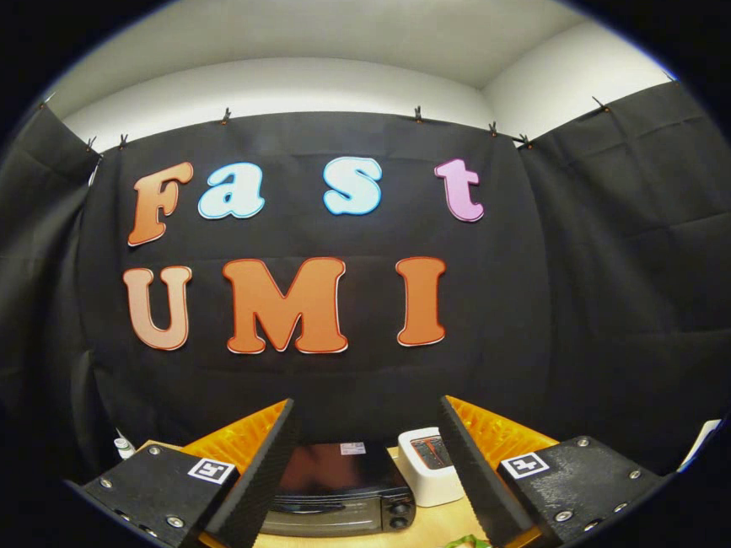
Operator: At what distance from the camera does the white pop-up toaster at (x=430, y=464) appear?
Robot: 39.5 centimeters
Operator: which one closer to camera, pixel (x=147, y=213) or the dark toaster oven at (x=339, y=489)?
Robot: the dark toaster oven at (x=339, y=489)
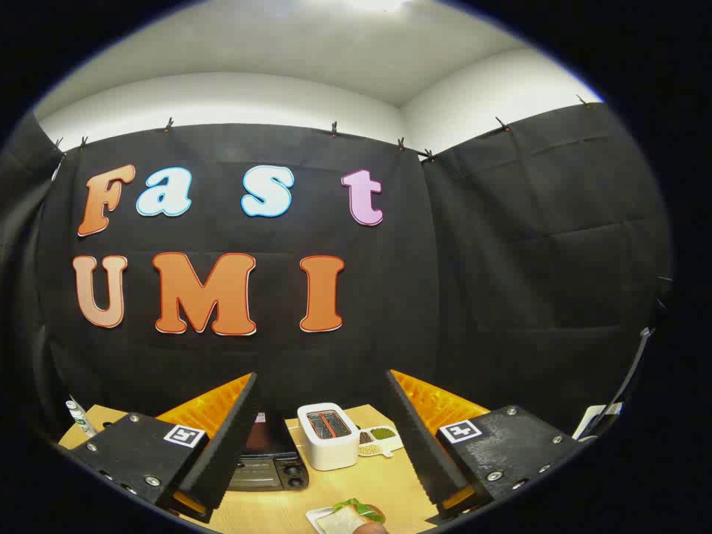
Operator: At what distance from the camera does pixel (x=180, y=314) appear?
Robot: 60.3 centimeters
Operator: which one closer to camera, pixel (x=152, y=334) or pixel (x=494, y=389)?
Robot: pixel (x=152, y=334)
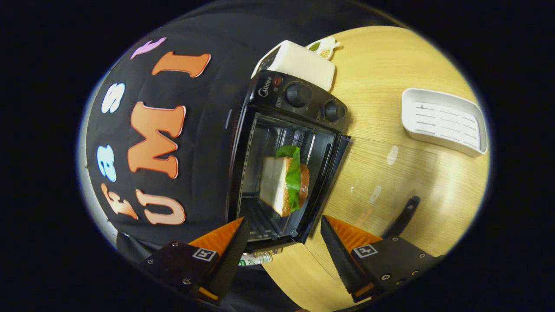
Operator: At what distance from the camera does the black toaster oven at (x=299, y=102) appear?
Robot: 15.0 centimeters
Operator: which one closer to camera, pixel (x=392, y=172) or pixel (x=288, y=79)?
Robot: pixel (x=288, y=79)
